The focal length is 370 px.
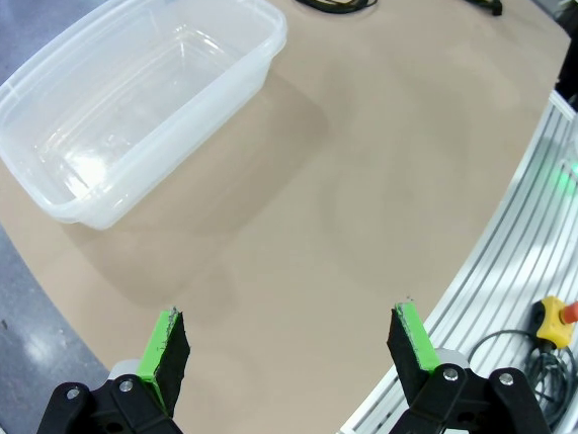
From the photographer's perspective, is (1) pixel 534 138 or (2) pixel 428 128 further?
(1) pixel 534 138

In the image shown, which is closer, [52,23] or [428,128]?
[428,128]

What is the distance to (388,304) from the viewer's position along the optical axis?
0.405m

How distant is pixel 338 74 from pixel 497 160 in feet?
0.902

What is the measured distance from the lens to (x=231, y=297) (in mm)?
386

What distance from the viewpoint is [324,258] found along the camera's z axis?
41.3 centimetres

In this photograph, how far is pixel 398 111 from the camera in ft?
1.625

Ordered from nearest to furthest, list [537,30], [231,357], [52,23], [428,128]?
[231,357]
[428,128]
[537,30]
[52,23]

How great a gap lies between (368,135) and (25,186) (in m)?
0.408

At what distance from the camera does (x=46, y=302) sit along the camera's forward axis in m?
1.142

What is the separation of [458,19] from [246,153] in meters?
0.523

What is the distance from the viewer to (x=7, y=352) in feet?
3.459

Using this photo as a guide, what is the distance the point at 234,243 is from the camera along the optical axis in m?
0.406

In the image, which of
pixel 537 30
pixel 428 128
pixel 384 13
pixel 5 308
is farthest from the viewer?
pixel 5 308

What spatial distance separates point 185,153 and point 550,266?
716 millimetres

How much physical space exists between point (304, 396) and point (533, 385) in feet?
1.508

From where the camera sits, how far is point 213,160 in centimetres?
43.4

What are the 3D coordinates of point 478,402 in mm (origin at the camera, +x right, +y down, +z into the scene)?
(53, 52, 84)

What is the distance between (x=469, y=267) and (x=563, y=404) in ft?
1.175

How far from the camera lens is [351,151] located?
18.22 inches

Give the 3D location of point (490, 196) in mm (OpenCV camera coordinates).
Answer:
(290, -30, 473)

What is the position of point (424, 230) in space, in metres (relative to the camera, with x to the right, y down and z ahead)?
(0.171, 0.016, 0.441)

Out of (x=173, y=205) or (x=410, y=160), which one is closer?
(x=173, y=205)
